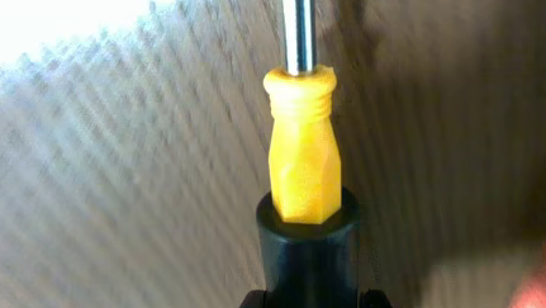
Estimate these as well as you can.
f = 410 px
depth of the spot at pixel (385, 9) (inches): 2.7
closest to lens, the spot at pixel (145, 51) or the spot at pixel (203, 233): spot at pixel (145, 51)
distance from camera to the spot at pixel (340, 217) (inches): 2.8
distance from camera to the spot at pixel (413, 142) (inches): 3.2
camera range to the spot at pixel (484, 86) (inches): 2.9
